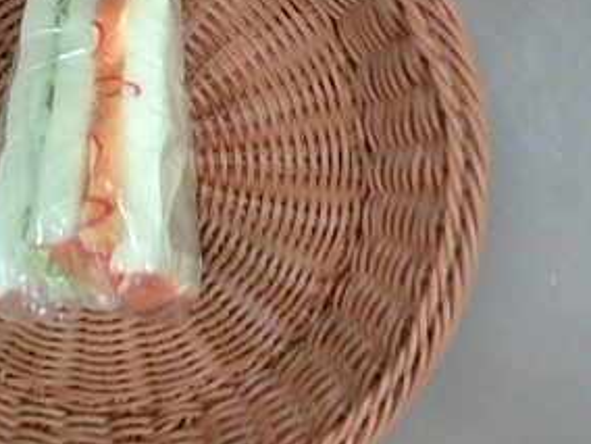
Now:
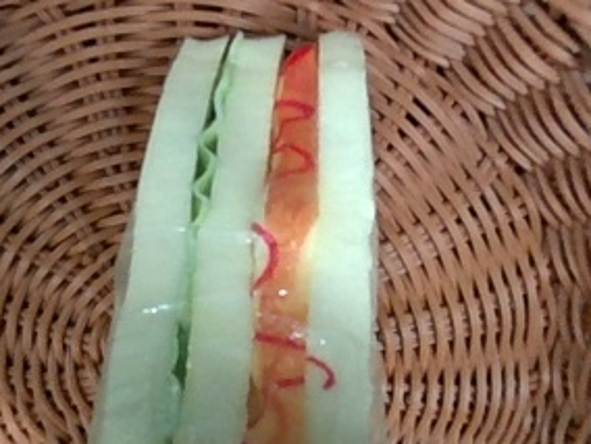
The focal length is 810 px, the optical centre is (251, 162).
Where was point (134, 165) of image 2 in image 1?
hidden
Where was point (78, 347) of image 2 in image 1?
hidden
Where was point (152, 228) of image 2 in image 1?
[31, 35]
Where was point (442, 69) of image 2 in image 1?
out of view
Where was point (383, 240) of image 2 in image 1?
[216, 46]
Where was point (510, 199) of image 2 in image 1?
[304, 6]
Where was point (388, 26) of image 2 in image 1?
out of view
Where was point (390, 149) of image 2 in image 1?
out of view
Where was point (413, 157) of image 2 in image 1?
out of view
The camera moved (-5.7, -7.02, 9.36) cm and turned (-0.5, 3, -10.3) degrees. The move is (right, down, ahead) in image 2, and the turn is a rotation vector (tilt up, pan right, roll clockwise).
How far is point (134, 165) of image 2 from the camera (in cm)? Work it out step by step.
Match in image 1: hidden, so can't triangulate
Depth ~ 22.1 cm
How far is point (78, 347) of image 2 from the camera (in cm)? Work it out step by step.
Match in image 1: hidden, so can't triangulate
Depth ~ 22.9 cm
